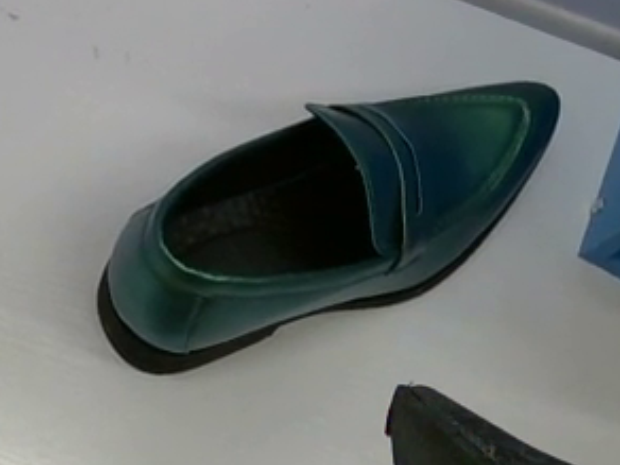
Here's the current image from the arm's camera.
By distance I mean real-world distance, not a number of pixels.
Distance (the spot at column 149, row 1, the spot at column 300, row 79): 105 mm
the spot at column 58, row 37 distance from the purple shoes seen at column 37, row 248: Not in this picture
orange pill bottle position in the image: Not found
